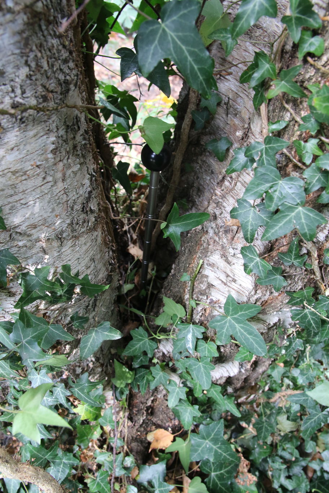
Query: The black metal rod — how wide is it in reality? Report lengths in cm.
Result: 1.1
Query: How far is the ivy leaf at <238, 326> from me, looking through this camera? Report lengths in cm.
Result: 44.8
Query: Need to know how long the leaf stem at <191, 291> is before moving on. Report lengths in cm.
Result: 8.0
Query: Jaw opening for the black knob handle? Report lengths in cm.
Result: 3.5
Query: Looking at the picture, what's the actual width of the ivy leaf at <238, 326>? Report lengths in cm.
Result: 6.4
